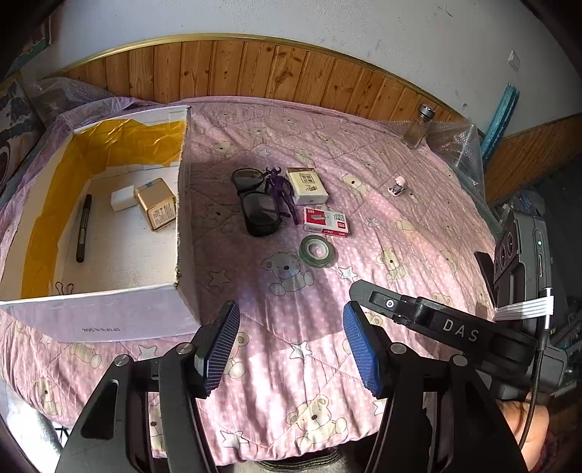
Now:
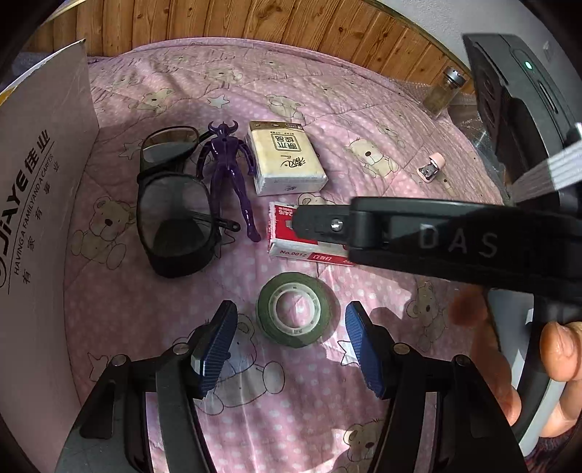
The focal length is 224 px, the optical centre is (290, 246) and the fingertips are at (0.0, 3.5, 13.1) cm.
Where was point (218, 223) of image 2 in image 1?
[280, 214]
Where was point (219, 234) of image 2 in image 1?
[281, 218]
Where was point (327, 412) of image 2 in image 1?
[336, 300]
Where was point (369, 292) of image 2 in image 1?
[352, 248]
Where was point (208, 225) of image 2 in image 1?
[275, 214]
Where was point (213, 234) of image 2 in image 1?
[278, 218]
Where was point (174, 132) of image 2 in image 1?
[245, 171]
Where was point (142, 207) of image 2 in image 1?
[244, 205]
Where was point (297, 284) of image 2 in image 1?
[317, 239]
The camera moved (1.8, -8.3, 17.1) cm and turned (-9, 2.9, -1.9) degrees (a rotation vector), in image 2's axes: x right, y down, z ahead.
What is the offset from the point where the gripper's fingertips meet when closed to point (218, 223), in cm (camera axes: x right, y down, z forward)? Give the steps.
In image 1: (280, 214)
Lens distortion: small
Without the rotation = (280, 214) rotated by (9, -2.9, 1.9) degrees = (270, 176)
Shift in x = 270 - 218 = 52 px
Pixels from centre = 270 - 290 = -20 px
Depth = (focal length * move right - pixels from centre * move ahead) / shift = (224 * 1.8 - (-20) * 17.1) / 52 = (403.2 - (-342)) / 52 = 745.2 / 52 = 14.3 cm
Right of the camera ~ -4.8 cm
Down from the camera ~ -1.5 cm
From the fingertips = (right, down, depth) - fingertips = (-4.8, -1.5, 14.3) - (0.0, 3.5, 13.1) = (-4.8, -5.0, 1.2) cm
Between the fingers? no
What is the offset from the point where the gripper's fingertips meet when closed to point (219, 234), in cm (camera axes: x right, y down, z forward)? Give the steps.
In image 1: (281, 218)
Lens distortion: small
Without the rotation = (281, 218) rotated by (9, -2.9, 1.9) degrees = (271, 181)
Shift in y = 181 - 234 = -53 px
Pixels from centre = 181 - 246 = -65 px
Depth = (focal length * move down - pixels from centre * move ahead) / shift = (224 * (-8.3) - (-65) * 17.1) / (-53) = (-1859.2 - (-1111.5)) / (-53) = -747.7 / (-53) = 14.1 cm
Right of the camera ~ -4.7 cm
Down from the camera ~ -0.8 cm
From the fingertips = (right, down, depth) - fingertips = (-4.7, -0.8, 14.1) - (0.0, 3.5, 13.1) = (-4.7, -4.3, 1.0) cm
Between the fingers? no
